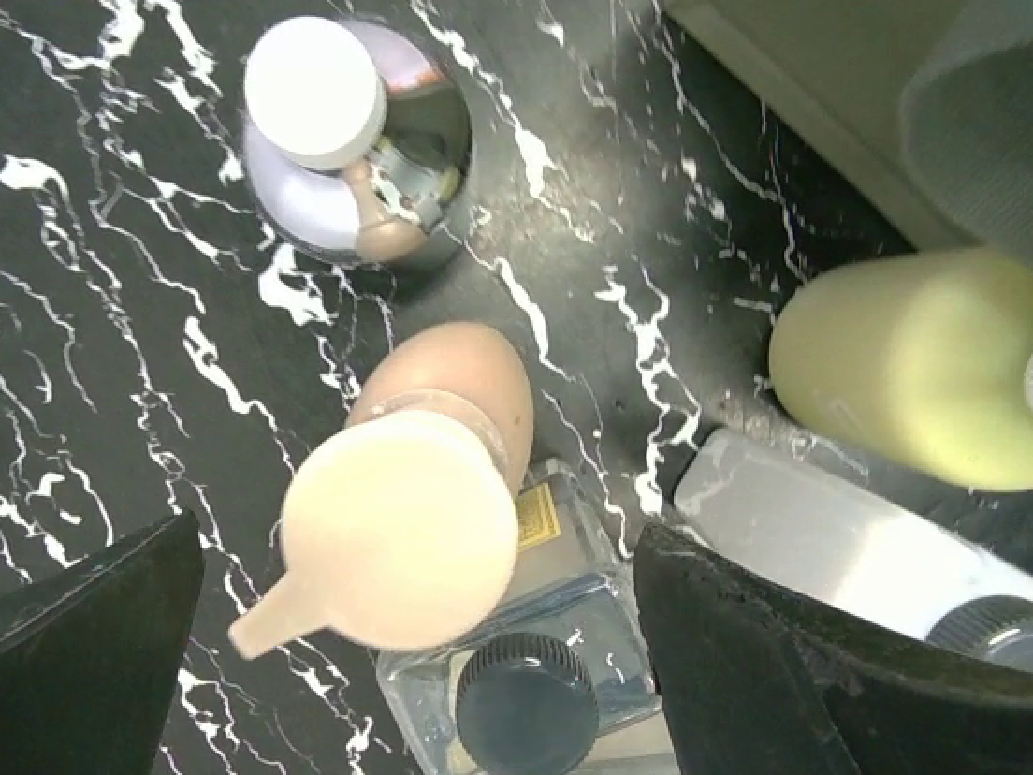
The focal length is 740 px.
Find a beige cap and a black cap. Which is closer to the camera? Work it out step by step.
Beige cap: at (401, 528), depth ≈ 14.4 cm
Black cap: at (524, 689), depth ≈ 17.6 cm
Compare the depths: 14.4 < 17.6
Closer to the camera: beige cap
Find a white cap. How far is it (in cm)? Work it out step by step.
Location: (313, 85)
Edge pixels: (269, 139), (362, 45)
Span in pixels = sqrt((362 - 269)^2 + (139 - 45)^2) = 132 px
Actual span ≈ 3.1 cm
Depth = focal length * actual span / span in pixels = 740 * 3.1 / 132 = 17.4 cm
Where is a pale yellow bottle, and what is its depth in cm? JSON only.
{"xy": [899, 356], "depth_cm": 22.2}
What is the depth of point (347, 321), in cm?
34.5
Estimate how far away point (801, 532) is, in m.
0.219
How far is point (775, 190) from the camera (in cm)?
31.9
